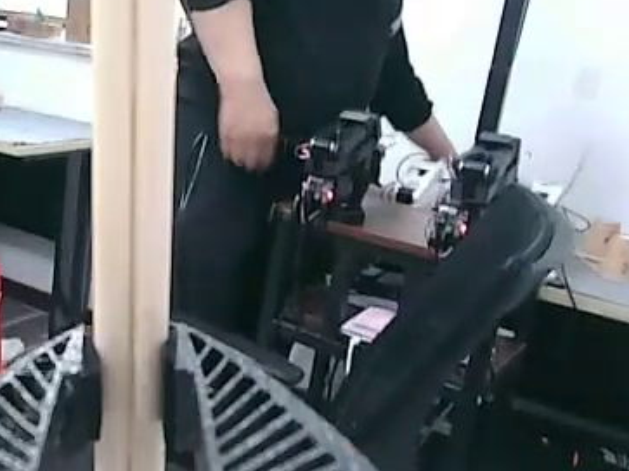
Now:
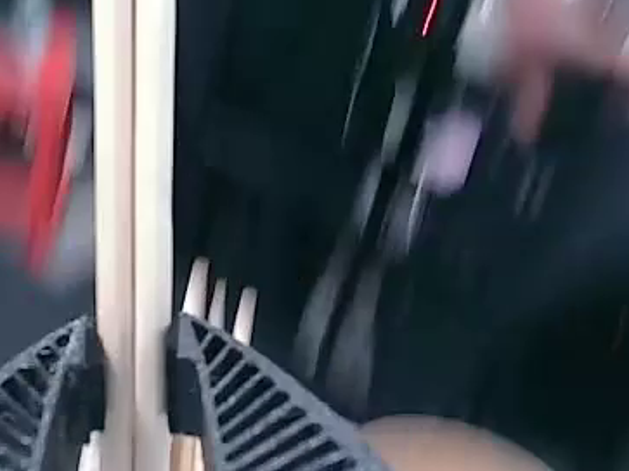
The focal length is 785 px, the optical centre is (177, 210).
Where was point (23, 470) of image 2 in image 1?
on the gripper
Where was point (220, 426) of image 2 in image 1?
on the gripper
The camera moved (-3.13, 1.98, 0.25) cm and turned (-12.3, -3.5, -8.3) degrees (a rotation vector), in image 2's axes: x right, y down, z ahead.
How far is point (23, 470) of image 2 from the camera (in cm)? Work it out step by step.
In image 1: it moves with the camera, so can't triangulate
Depth ≈ 9.2 cm
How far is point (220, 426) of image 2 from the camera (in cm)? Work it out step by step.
In image 1: it moves with the camera, so can't triangulate
Depth ≈ 10.1 cm
